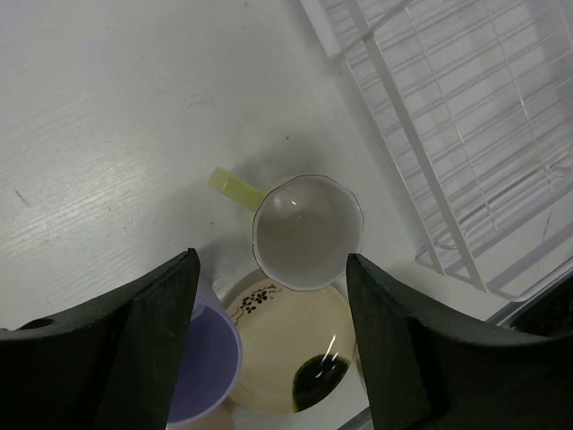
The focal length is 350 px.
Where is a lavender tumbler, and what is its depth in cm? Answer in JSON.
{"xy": [201, 375], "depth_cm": 25.5}
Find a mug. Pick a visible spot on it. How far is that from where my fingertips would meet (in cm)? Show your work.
Where the fingertips would meet: at (271, 259), depth ≈ 14.9 cm
Mug: at (307, 230), depth ≈ 34.0 cm
Ahead = object depth - fingertip depth = 34.0 - 14.9 = 19.1 cm
Right of the fingertips ≈ 2.7 cm
Down from the fingertips ≈ -0.5 cm
Distance = sqrt(ahead^2 + right^2 + down^2) = sqrt(19.1^2 + 2.7^2 + (-0.5)^2) = 19.3 cm
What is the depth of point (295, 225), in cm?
35.8
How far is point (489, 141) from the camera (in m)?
0.414
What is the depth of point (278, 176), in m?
0.352
